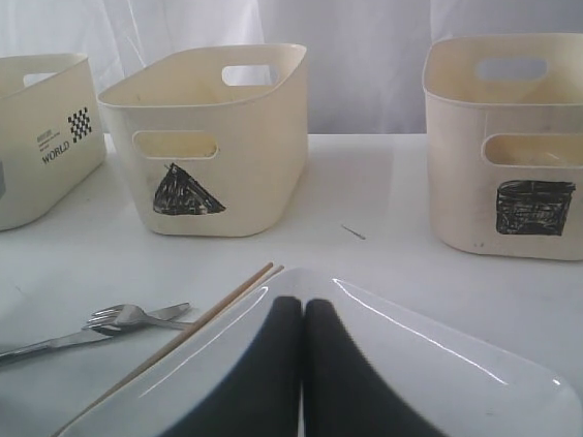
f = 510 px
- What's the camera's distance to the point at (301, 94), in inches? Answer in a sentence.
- The depth of the point at (301, 94) is 22.5 in.
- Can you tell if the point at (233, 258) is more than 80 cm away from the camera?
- no
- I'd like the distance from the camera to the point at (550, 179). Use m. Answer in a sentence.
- The point at (550, 179) appears at a camera distance of 0.387 m.
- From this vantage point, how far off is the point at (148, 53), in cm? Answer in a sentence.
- Measured from the camera, the point at (148, 53) is 78.8 cm away.
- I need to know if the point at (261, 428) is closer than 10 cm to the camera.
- yes
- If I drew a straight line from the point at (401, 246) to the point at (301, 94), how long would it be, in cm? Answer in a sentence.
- The distance of the point at (401, 246) from the point at (301, 94) is about 20.8 cm.
